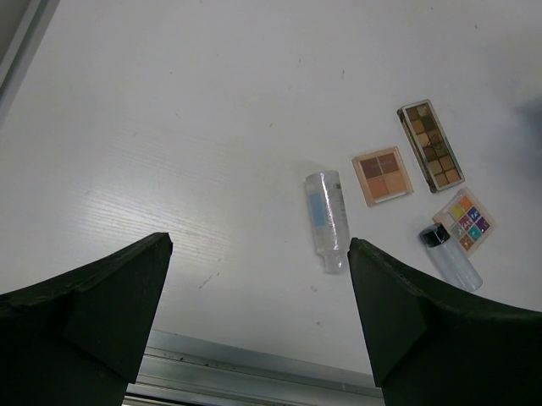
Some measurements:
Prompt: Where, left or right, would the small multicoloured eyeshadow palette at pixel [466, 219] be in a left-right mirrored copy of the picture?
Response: Left.

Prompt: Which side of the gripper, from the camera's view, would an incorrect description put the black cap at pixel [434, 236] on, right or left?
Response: Left.

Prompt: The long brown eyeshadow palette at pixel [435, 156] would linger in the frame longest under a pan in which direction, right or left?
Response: Right.

